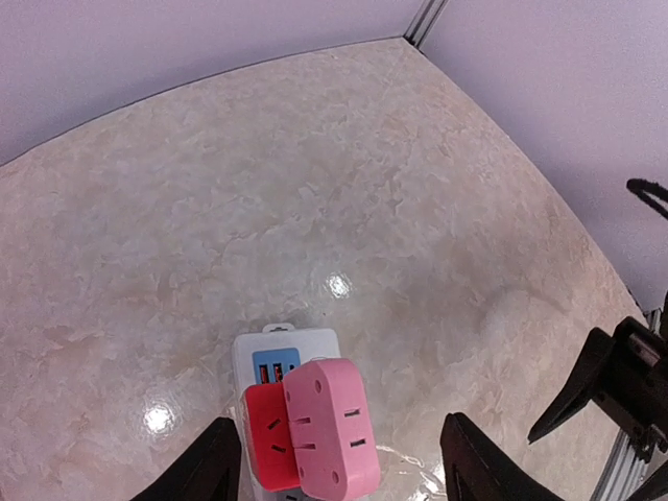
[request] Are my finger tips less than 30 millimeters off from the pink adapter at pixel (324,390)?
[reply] No.
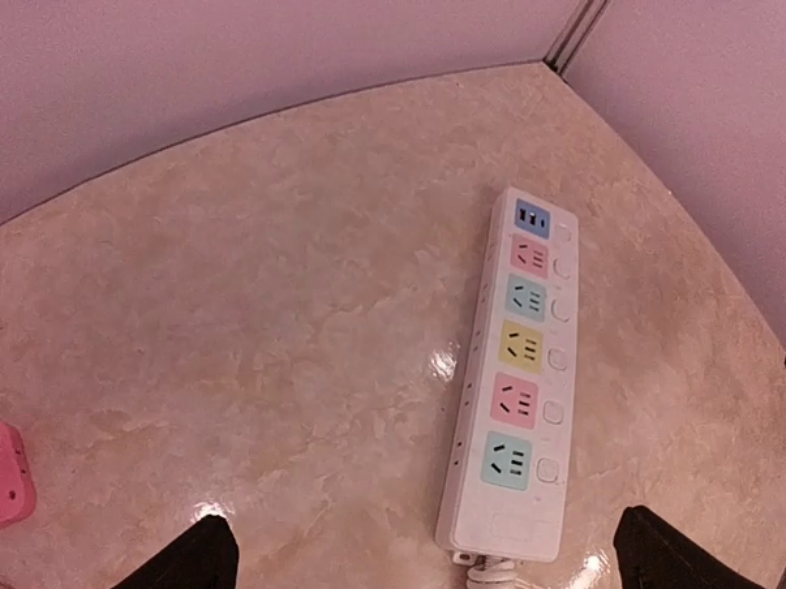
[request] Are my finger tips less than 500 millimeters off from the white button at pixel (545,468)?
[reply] Yes.
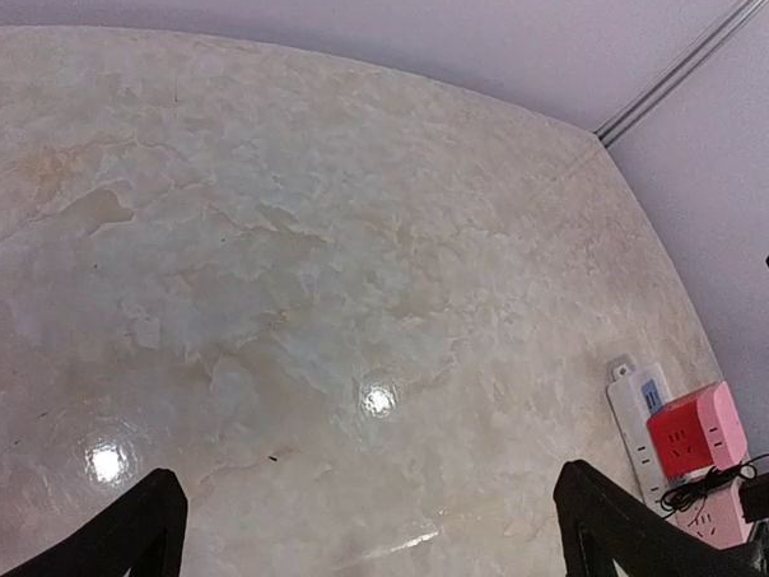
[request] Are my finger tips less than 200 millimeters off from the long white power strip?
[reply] No.
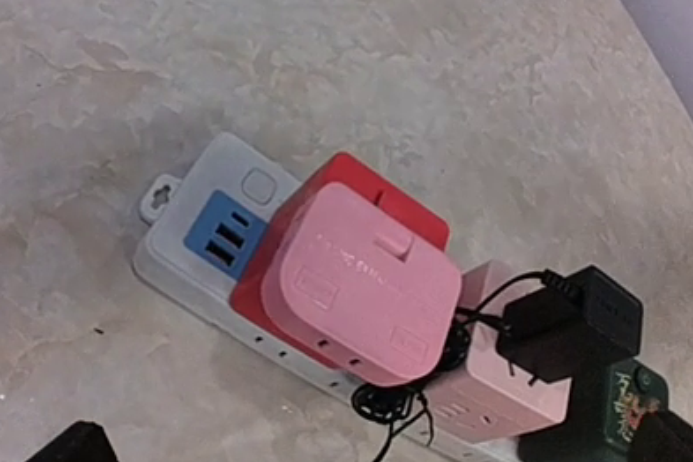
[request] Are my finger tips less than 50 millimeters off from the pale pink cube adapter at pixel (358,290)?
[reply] No.
